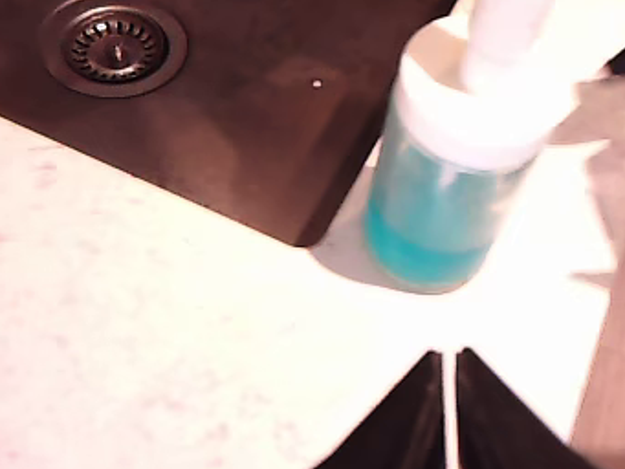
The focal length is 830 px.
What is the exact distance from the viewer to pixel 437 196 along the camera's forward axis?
0.958 ft

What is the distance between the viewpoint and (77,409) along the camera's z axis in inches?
12.63

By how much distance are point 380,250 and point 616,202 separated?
0.129 meters

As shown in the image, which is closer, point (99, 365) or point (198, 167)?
point (99, 365)

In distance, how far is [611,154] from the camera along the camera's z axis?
404 millimetres

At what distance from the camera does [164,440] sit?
0.317 metres

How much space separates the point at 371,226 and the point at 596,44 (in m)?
0.190

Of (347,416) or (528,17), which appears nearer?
(528,17)

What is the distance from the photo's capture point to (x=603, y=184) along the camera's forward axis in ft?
1.293

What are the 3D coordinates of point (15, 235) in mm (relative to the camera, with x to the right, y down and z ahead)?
(-117, 0, 355)

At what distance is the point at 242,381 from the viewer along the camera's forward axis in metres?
0.330

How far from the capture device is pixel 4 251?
350mm

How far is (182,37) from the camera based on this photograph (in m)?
0.676

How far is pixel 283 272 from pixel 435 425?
0.249 m

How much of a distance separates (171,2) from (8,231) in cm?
38.5

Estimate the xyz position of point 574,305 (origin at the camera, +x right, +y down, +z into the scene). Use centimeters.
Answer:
(11.6, 3.2, 35.9)

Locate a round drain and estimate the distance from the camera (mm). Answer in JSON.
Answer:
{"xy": [112, 41], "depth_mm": 669}
